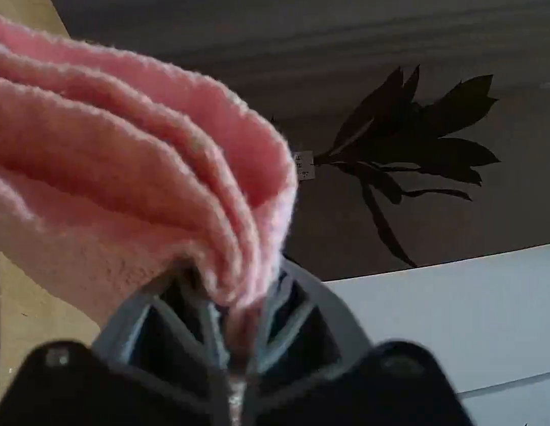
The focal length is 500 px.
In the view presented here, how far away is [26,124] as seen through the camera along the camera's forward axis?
0.12 metres

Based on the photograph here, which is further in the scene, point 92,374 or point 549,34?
point 549,34

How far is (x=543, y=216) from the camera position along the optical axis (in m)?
1.51

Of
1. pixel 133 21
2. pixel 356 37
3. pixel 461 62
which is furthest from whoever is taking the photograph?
pixel 461 62

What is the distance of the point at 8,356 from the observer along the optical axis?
29.3cm

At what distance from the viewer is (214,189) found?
0.12 metres

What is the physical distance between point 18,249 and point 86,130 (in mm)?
42

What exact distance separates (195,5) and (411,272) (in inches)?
28.17

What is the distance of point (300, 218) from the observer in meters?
1.31

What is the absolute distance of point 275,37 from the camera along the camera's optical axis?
1184 millimetres

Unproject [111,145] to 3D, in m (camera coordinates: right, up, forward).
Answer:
(-0.039, 0.015, 0.115)

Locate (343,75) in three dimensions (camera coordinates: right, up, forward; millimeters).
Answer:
(200, 382, 1375)

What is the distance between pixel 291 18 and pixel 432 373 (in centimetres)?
116.0

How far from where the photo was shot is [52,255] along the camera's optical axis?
12.9 cm

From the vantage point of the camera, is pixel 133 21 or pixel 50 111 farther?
pixel 133 21

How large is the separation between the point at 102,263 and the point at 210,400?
0.192 ft

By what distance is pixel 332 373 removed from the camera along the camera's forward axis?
0.267 feet

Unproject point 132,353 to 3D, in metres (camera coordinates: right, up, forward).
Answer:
(-0.024, -0.024, 0.086)

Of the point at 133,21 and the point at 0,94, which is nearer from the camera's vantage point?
the point at 0,94

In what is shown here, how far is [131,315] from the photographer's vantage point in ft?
0.31

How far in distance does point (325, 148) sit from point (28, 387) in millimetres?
1256

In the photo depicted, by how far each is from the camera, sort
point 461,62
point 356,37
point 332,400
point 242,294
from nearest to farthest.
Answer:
1. point 332,400
2. point 242,294
3. point 356,37
4. point 461,62

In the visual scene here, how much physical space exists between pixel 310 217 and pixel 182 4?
0.62 m
